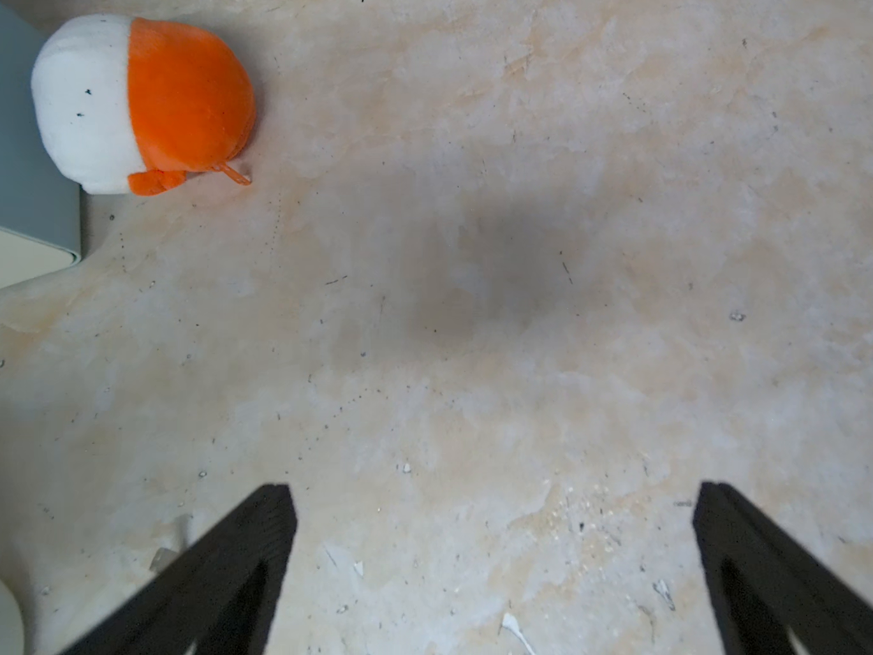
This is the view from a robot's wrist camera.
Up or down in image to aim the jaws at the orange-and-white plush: Up.
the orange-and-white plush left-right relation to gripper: Left.
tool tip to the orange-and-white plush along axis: 6 in.
